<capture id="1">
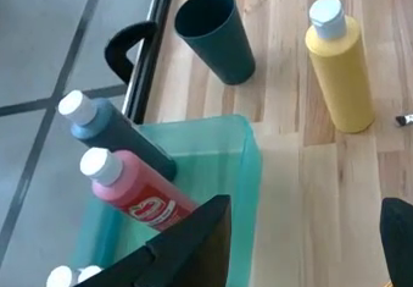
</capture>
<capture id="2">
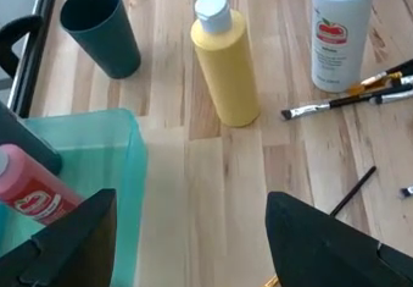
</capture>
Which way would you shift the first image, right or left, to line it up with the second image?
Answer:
left
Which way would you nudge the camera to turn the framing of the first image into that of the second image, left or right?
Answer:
right
